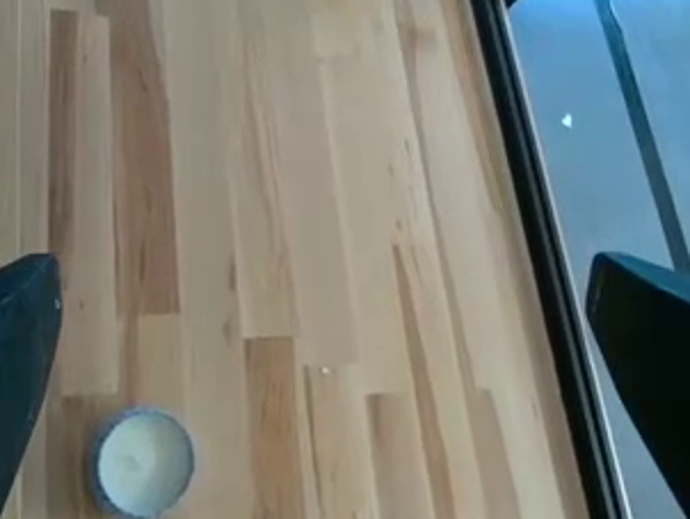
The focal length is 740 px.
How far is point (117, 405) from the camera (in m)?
0.47
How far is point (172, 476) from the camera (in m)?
0.44
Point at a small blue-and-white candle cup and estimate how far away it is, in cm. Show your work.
Position in the image: (142, 465)
Edge pixels: (90, 464), (195, 464)
Size in the image = 195 - 90 = 105 px
Actual size ~ 6.3 cm
Distance = focal length * actual size / size in the image = 740 * 6.3 / 105 = 44.4 cm
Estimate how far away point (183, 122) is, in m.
0.57
